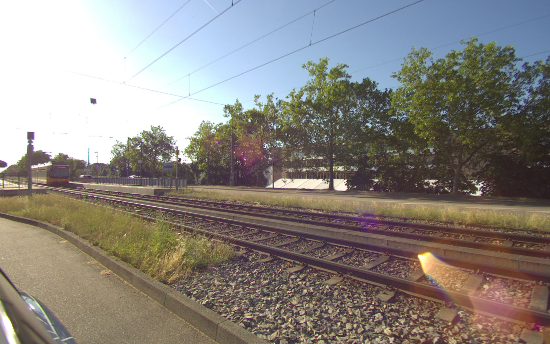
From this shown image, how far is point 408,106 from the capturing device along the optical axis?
73.3 ft

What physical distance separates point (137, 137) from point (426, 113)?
5918cm

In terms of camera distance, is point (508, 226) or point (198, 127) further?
point (198, 127)

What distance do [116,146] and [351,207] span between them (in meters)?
80.1

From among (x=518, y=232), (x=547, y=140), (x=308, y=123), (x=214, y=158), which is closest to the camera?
(x=518, y=232)

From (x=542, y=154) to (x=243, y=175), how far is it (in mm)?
43864

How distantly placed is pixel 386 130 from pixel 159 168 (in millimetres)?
55113

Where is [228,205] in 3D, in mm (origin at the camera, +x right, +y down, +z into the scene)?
(-2011, 1552, 13454)

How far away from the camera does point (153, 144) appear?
6421 cm

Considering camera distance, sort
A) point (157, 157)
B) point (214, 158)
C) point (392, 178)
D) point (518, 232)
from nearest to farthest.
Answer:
point (518, 232) < point (392, 178) < point (214, 158) < point (157, 157)

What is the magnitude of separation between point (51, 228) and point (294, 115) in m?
24.2

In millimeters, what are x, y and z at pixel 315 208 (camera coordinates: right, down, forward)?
(1794, 1457, 11473)

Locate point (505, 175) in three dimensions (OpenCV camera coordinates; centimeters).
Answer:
(1778, 29, 2166)

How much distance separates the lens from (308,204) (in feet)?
39.8

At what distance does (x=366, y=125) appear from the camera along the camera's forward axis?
2747cm

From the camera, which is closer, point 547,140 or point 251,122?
point 547,140

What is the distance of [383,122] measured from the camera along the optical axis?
30.8m

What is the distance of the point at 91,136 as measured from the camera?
1198 inches

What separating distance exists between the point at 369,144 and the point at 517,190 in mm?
16216

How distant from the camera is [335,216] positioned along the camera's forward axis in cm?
933

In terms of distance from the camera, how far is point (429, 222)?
8.27m

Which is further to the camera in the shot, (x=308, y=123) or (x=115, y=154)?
(x=115, y=154)

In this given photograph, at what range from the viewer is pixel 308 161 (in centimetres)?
3739
